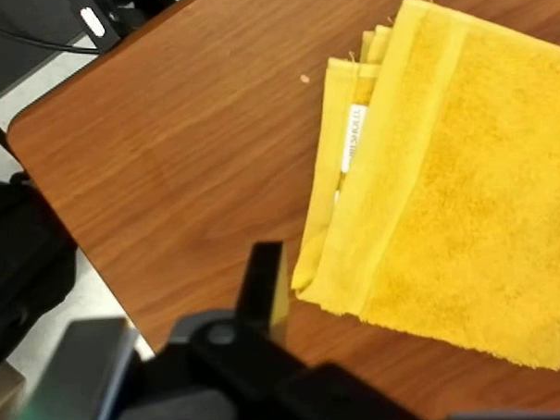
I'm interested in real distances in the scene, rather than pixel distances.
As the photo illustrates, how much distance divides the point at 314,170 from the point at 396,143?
0.061 m

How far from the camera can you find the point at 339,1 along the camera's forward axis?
1.273 ft

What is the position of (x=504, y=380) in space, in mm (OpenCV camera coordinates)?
(149, 114, 441)

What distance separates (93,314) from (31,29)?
99.8cm

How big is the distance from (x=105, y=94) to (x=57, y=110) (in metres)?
0.034

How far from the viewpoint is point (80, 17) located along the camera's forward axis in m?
0.429

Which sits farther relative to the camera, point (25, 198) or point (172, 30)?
point (25, 198)

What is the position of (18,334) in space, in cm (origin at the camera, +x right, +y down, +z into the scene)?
(-44.9, 21.6, 125.0)

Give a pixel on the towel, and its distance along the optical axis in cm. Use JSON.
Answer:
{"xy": [494, 178], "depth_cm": 38.3}

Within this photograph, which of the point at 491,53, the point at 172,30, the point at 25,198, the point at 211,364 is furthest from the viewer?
the point at 25,198

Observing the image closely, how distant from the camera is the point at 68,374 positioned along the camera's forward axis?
10.7cm

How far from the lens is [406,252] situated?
40.6cm

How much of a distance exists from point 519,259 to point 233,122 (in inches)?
7.61

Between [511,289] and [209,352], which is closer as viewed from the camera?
[209,352]

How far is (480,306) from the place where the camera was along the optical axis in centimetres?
40.7

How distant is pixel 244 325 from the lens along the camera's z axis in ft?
0.393

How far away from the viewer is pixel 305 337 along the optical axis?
0.461 meters

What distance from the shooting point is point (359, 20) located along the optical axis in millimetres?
389

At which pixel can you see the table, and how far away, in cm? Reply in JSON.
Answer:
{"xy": [180, 158], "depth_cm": 44.1}
